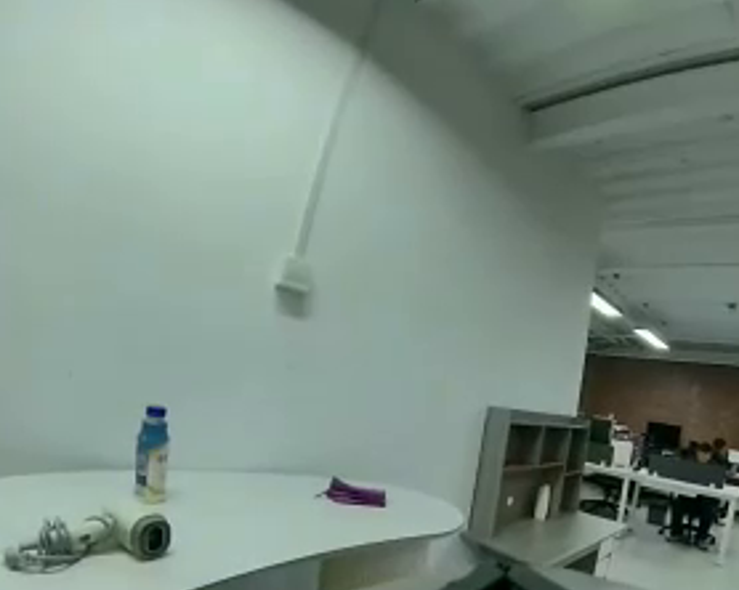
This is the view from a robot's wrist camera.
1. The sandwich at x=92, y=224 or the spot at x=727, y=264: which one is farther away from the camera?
not found
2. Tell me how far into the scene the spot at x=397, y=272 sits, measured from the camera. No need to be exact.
5 feet
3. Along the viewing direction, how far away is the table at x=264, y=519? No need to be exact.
3 feet
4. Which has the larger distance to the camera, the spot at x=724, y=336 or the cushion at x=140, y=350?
not in this picture
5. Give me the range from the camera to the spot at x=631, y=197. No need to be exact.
8 feet
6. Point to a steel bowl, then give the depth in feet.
not in view
